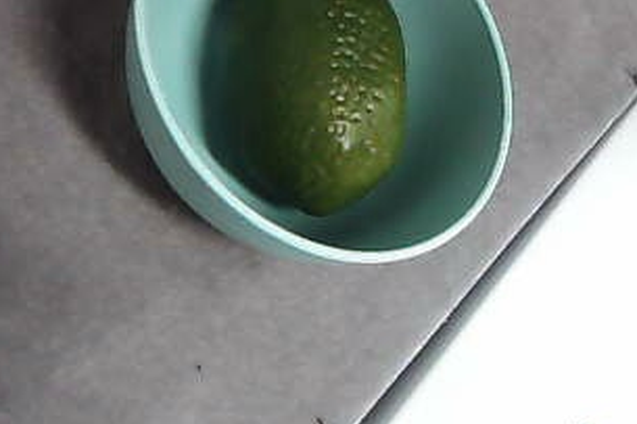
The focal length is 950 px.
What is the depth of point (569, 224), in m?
0.370
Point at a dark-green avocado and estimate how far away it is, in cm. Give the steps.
Position in the image: (314, 82)
Opposite edges: (228, 82), (404, 82)
Size in pixels = 404 − 228 = 176 px
Physical size ≈ 5.1 cm
Depth = focal length × physical size ÷ size in pixels = 950 × 5.1 ÷ 176 = 27.5 cm
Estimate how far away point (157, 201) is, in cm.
28.5
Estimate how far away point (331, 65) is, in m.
0.266
